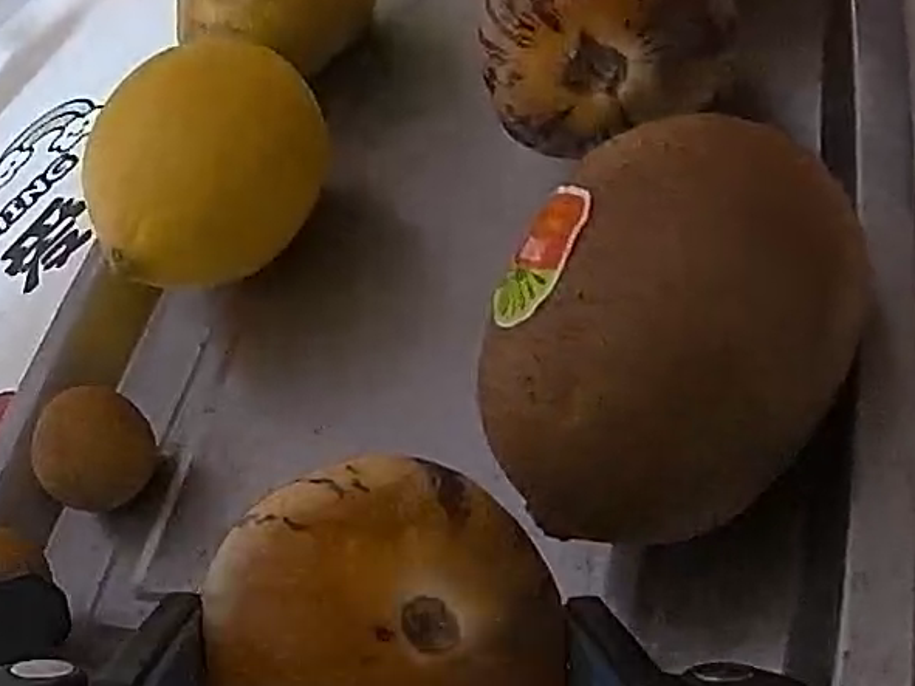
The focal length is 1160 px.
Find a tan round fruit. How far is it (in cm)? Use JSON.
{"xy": [90, 449], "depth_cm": 24.3}
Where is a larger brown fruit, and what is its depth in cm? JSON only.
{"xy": [383, 609], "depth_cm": 12.7}
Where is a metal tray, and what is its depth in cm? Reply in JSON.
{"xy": [349, 350], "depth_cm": 24.9}
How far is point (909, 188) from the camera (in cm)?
17.7
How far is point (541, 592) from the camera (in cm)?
13.2
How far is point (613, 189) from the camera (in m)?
0.152
